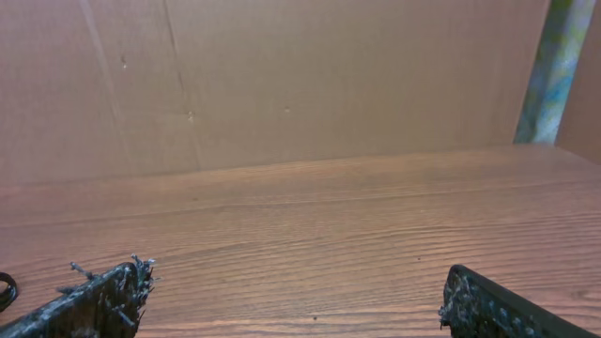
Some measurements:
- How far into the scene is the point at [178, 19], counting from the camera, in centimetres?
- Estimated at 53.3 centimetres.
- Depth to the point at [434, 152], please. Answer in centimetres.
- Depth: 63.4 centimetres.
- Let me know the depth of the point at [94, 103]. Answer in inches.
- The point at [94, 103] sits about 23.1 inches away.
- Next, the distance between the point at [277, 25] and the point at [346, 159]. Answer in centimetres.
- Approximately 28.9 centimetres.
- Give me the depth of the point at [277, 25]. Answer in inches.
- It's roughly 21.3 inches from the lens.
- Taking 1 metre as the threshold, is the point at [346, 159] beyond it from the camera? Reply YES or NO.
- NO
